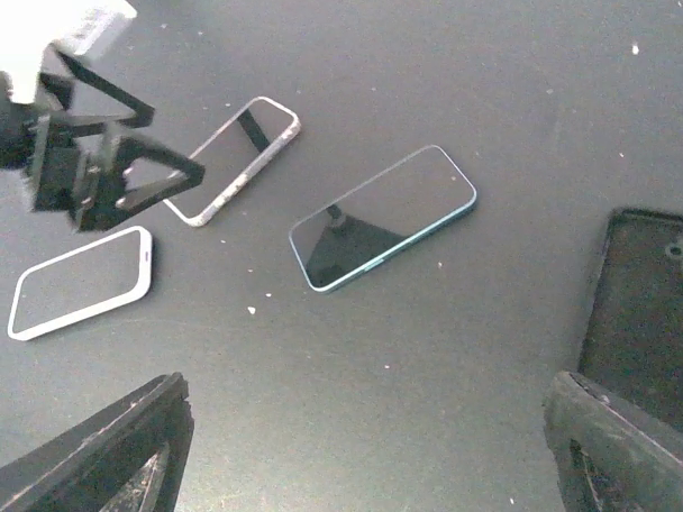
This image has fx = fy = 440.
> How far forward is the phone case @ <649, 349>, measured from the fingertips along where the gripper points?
approx. 5 inches
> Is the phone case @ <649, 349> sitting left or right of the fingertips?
right
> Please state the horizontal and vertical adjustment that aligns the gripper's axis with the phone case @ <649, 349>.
7 inches right, then 4 inches down
